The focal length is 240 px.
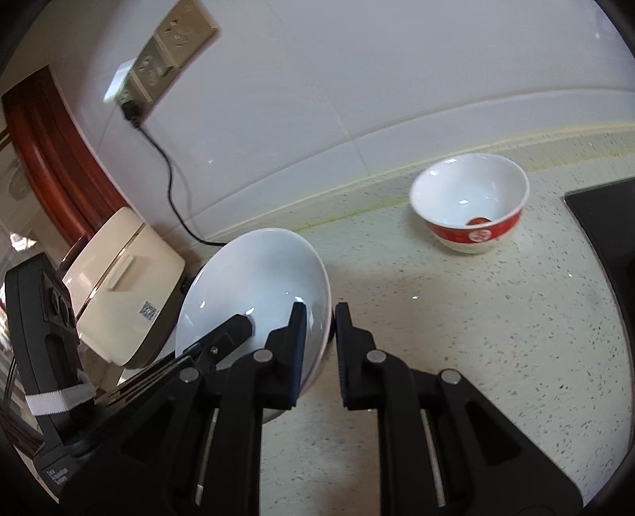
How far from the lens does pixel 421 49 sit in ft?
0.58

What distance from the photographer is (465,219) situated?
0.22 metres

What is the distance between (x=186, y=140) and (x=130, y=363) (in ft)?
1.26

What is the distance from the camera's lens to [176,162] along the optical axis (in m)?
0.35

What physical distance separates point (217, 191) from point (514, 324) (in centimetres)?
43.8

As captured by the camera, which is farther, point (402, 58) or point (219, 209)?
point (219, 209)

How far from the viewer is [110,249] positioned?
0.910 ft

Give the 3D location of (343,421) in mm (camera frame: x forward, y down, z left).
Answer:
(163, 139, -19)

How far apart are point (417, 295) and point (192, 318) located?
192mm

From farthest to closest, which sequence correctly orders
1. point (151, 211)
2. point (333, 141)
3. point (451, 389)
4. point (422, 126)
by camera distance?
1. point (151, 211)
2. point (333, 141)
3. point (422, 126)
4. point (451, 389)

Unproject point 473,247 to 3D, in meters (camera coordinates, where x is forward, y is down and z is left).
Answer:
(0.177, -0.002, -0.128)

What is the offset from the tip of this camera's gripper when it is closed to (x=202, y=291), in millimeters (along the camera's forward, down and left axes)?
(39, -5, 90)

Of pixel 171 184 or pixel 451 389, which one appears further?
pixel 171 184

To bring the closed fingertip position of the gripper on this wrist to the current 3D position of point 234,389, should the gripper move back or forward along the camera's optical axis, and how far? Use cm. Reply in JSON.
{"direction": "back", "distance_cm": 7.0}

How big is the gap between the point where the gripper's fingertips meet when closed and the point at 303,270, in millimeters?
38

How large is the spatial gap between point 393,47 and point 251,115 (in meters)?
0.20

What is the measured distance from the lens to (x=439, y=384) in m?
0.06

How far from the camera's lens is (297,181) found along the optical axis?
1.125ft

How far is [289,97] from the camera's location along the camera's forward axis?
0.828 ft

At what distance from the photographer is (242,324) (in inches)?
5.98

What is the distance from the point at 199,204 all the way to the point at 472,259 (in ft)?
1.44

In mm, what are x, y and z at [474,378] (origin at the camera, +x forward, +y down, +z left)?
(136, 95, -113)

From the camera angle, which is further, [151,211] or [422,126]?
[151,211]

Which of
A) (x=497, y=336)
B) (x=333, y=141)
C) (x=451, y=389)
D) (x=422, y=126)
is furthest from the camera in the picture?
(x=333, y=141)

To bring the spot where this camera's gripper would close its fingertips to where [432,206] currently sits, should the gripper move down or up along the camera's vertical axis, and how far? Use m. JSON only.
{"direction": "up", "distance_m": 0.077}

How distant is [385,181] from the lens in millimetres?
301

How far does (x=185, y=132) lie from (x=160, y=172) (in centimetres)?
12.0
